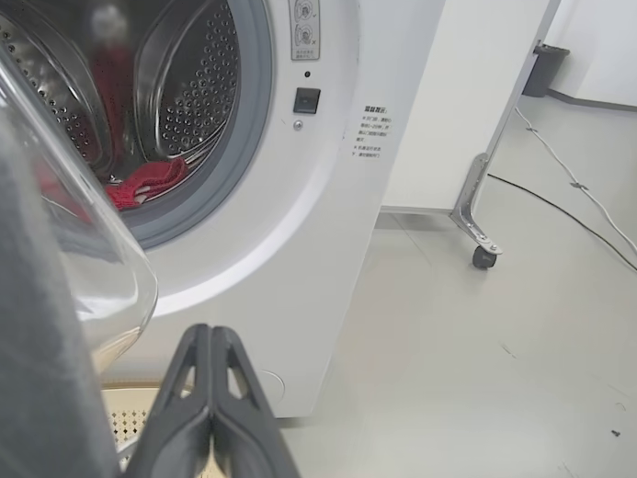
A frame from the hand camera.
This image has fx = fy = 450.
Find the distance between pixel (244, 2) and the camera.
13.4 inches, roughly.
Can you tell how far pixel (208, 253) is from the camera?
Roughly 18.0 inches.
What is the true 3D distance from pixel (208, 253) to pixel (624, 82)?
It's about 128.9 inches.
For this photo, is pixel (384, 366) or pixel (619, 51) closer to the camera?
Pixel (384, 366) is nearer.
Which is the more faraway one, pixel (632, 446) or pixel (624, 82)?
It's pixel (624, 82).
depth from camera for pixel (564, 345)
Roughly 38.6 inches.
